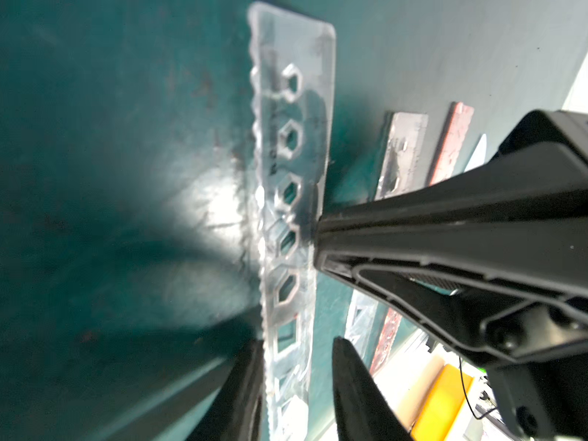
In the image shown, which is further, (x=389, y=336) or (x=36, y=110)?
(x=389, y=336)

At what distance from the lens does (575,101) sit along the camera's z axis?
1.433ft

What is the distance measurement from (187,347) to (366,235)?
62mm

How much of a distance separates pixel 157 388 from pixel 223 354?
0.066 ft

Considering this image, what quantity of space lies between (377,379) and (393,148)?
215 millimetres

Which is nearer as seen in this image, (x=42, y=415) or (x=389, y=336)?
(x=42, y=415)

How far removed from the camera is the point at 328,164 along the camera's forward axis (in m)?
0.084

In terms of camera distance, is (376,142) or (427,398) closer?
(376,142)

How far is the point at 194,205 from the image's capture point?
6.0 cm

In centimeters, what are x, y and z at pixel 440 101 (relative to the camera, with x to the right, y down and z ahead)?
(7.3, -5.5, 11.9)

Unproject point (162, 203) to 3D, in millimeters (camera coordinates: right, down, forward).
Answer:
(-29, -4, 55)

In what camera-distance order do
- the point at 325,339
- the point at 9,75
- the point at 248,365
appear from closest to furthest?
the point at 9,75
the point at 248,365
the point at 325,339

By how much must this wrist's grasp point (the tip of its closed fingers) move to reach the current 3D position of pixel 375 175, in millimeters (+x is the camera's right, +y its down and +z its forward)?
(32, -67, 9)

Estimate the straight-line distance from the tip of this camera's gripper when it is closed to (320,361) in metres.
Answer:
0.053

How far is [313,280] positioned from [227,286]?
38 millimetres

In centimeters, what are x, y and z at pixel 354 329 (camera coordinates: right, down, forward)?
(3.8, 6.4, 15.5)

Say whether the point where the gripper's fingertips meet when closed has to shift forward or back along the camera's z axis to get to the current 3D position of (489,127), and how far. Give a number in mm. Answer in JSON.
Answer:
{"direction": "forward", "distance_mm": 90}

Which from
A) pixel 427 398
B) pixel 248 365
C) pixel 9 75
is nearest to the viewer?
pixel 9 75

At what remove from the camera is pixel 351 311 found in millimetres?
142

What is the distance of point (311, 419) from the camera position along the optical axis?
16.0 centimetres

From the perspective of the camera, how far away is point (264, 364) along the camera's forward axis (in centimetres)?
9.6

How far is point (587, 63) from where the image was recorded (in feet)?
1.325

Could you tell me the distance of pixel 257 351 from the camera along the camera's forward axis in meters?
0.088

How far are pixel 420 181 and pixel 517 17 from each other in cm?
11.8

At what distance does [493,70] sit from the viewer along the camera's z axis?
0.495 ft

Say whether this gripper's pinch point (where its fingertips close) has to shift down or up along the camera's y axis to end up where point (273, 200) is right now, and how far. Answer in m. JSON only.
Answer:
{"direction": "up", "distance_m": 0.054}
